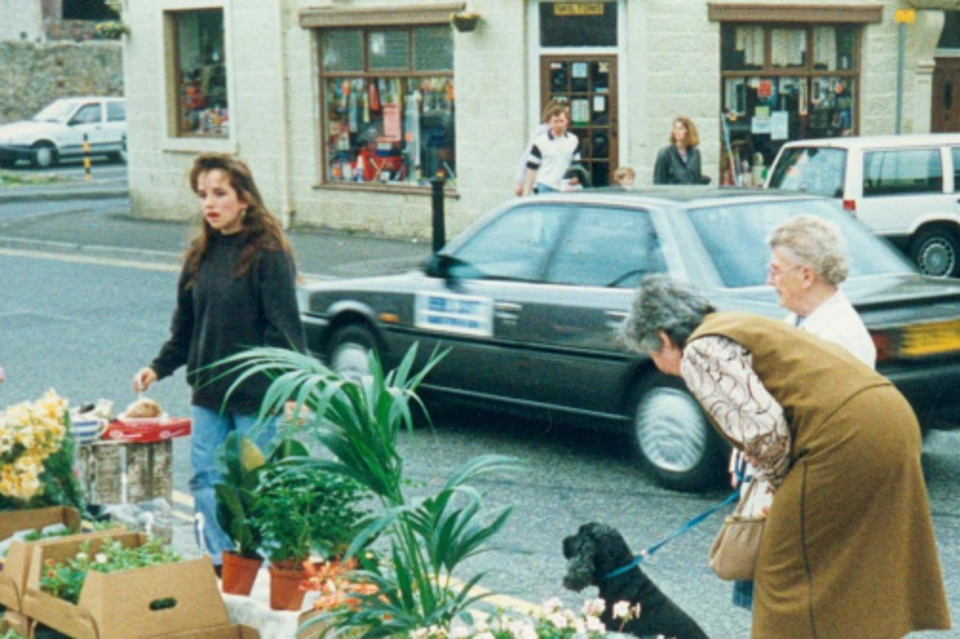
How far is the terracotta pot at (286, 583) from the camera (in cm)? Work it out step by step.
Opposite edges: (289, 561), (289, 611)
Physical span ≈ 15.9 cm
Span in the image = 611 − 561 = 50 px
Focal length ≈ 1710 px
Distance = focal length × physical span / span in the image = 1710 × 15.9 / 50 = 543.8 cm
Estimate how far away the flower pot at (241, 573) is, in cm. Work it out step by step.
Opposite edges: (235, 552), (235, 595)
Physical span ≈ 14.4 cm
Span in the image = 595 − 552 = 43 px
Distance = focal length × physical span / span in the image = 1710 × 14.4 / 43 = 572.7 cm
